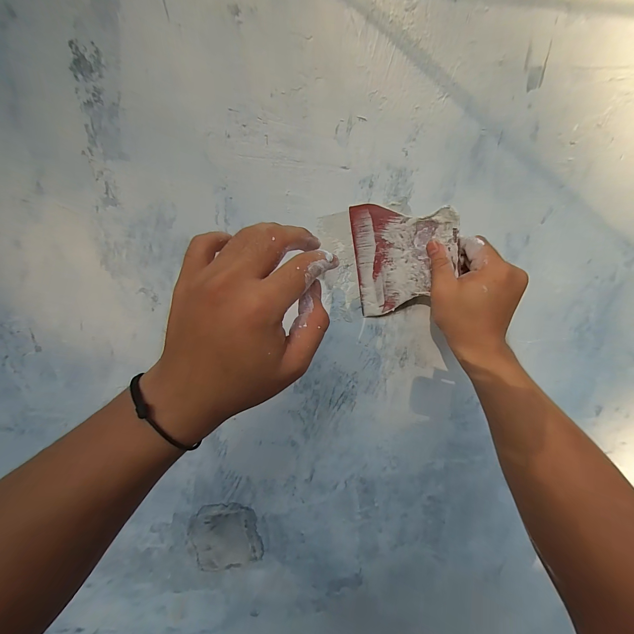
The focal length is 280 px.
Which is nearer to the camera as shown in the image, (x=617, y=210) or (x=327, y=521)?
(x=617, y=210)

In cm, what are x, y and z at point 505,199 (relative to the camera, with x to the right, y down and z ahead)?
(20.4, -12.7, 30.7)

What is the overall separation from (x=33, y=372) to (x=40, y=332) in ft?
0.183

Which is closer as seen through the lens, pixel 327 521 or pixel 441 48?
pixel 441 48

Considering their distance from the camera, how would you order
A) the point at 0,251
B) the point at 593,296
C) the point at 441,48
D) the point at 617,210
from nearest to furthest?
the point at 441,48 → the point at 0,251 → the point at 617,210 → the point at 593,296

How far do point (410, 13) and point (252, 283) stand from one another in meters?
0.292

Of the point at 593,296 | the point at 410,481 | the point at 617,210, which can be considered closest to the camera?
the point at 617,210

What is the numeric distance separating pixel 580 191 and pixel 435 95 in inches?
7.60

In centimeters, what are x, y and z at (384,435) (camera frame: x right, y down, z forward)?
(9.7, 17.0, 40.9)

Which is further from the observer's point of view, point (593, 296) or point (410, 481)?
point (410, 481)

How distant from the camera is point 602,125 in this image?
0.287 metres

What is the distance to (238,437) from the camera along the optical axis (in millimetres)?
388

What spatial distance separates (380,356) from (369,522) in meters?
0.312

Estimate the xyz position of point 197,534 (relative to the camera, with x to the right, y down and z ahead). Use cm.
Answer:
(-18.9, 34.3, 44.9)

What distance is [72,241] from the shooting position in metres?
0.289

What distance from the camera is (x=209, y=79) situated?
0.825ft

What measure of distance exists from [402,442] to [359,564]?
0.910ft

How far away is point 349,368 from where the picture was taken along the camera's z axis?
363mm

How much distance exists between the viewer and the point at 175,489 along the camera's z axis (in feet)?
1.371

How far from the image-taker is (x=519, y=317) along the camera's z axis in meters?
0.354

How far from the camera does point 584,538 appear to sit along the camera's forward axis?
188 millimetres

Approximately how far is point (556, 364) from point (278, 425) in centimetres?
38.9

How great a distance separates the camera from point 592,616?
0.187 metres
